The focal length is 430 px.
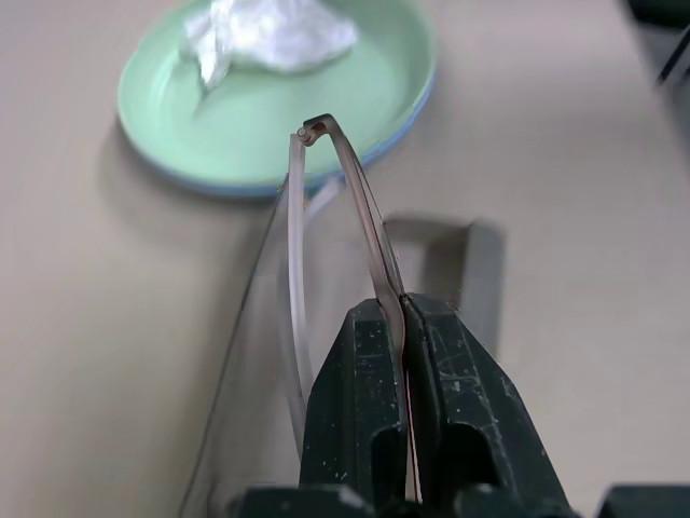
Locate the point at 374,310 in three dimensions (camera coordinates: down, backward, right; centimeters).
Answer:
(1.0, -8.6, 0.6)

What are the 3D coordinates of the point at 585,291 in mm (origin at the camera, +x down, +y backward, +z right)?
(13, -190, 108)

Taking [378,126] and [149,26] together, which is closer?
[378,126]

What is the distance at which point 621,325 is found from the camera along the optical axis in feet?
0.60

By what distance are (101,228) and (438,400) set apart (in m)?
0.22

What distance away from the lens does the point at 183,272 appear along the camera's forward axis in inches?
8.26

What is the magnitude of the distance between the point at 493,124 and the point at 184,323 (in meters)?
0.20

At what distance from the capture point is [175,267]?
21.2 cm

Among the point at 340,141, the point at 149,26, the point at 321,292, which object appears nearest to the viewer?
the point at 340,141

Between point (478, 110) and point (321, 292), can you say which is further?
point (478, 110)

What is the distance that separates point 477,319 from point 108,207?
7.93 inches

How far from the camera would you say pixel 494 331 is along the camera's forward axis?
0.17 metres

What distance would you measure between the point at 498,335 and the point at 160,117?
0.734 feet

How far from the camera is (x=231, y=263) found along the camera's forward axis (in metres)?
0.21

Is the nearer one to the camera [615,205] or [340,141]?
[340,141]

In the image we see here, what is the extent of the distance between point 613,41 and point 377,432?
0.32 metres

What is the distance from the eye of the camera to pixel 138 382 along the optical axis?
185 mm

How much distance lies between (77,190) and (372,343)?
0.23 metres

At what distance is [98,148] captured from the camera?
10.04 inches

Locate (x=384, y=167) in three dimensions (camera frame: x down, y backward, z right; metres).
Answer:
(-0.051, -0.231, 0.021)

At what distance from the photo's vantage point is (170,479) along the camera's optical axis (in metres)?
0.17

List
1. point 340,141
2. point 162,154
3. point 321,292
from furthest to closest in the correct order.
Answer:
point 162,154 → point 321,292 → point 340,141

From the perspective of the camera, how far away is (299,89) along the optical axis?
0.26m
